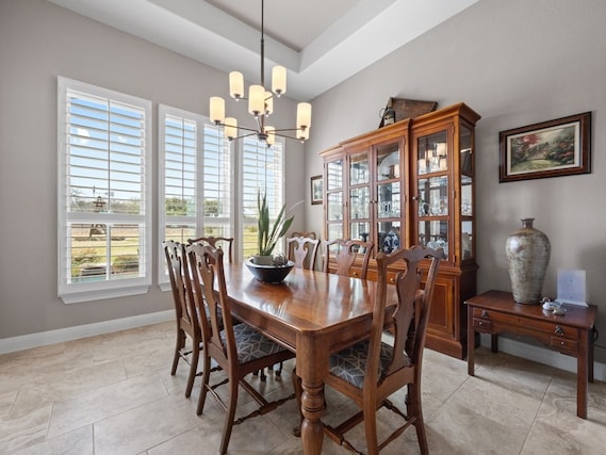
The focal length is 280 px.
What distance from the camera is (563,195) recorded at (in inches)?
88.3

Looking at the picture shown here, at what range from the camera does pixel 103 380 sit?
6.94 feet

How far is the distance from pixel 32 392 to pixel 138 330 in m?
1.16

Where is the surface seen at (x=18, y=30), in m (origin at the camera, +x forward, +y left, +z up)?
(2.61, 2.61, 1.81)

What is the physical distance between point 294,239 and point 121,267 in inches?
76.5

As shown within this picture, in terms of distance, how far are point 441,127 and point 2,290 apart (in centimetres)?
422

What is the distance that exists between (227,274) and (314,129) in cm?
310

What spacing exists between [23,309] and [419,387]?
3.43m

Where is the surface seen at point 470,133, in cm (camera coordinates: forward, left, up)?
(263, -156, 87)

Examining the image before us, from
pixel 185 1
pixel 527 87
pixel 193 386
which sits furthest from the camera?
pixel 185 1

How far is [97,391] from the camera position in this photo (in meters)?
1.97

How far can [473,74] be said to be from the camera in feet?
8.97

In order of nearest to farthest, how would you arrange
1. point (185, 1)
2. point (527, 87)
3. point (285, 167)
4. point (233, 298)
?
point (233, 298)
point (527, 87)
point (185, 1)
point (285, 167)

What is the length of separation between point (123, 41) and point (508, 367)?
193 inches

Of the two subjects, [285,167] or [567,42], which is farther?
[285,167]

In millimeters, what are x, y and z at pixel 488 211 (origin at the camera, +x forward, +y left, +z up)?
(2633, -1729, 149)

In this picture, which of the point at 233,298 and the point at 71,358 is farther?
the point at 71,358

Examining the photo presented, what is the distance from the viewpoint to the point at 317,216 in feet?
14.7

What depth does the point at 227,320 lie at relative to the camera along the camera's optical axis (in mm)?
1437

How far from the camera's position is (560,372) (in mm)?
2184

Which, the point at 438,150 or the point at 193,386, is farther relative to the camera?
the point at 438,150

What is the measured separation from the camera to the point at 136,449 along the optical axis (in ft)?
4.82

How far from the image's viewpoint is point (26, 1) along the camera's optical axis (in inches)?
104
